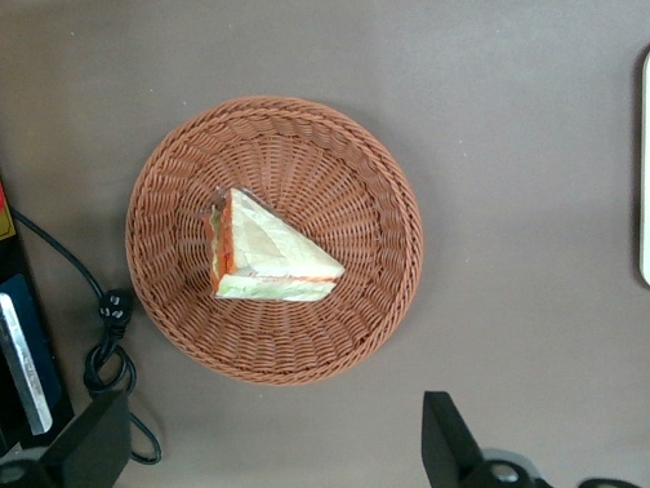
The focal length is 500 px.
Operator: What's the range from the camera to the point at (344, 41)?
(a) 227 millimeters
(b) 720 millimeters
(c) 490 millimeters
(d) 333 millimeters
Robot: c
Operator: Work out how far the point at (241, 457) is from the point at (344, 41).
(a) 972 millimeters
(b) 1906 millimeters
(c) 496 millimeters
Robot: c
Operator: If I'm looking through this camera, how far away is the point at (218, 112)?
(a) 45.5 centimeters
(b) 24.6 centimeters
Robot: a
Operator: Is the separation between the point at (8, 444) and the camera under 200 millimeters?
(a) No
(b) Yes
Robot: a
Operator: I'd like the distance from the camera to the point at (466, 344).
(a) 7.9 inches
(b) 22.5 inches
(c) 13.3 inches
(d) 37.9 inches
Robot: b
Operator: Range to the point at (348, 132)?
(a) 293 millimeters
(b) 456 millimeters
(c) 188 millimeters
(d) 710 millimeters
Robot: b
